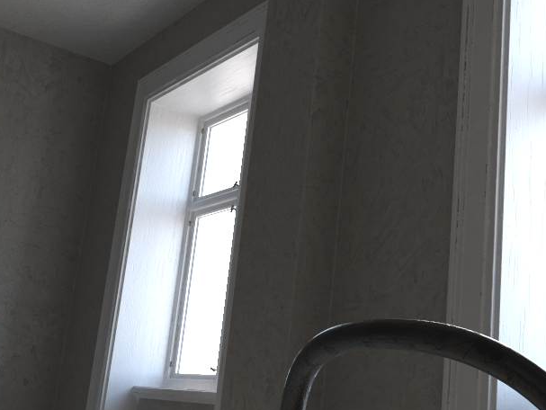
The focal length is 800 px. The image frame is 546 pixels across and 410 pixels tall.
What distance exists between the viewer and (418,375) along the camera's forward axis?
110 inches

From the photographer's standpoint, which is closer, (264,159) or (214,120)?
(264,159)

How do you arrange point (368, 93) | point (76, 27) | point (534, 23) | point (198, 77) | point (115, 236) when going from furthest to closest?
point (76, 27) > point (115, 236) > point (198, 77) > point (368, 93) > point (534, 23)

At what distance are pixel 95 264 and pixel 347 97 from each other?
275 centimetres

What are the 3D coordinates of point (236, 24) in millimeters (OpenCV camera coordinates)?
(-207, -1028, 4589)

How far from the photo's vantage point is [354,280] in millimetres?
3220

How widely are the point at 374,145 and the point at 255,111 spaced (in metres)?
0.74

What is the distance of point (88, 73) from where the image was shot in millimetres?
6186

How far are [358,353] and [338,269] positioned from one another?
39 cm

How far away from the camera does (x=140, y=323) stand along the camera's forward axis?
518 centimetres

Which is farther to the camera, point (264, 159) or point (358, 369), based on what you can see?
point (264, 159)

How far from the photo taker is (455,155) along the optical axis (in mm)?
2847

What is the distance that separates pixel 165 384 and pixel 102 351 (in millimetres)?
451

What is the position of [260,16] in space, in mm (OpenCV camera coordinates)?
(-66, -1026, 4369)

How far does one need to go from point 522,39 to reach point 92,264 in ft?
12.2

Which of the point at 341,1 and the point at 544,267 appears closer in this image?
the point at 544,267

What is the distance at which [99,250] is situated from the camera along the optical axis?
5636 millimetres

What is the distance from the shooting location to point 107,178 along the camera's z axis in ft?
19.1

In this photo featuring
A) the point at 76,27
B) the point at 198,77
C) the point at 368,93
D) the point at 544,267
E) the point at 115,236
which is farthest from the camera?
the point at 76,27

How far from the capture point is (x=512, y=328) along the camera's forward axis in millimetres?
2576

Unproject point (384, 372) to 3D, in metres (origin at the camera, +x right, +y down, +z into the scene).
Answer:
(0.42, 0.63, 2.95)

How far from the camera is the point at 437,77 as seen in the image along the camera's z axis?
3.08 meters

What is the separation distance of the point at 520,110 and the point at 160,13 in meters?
3.19
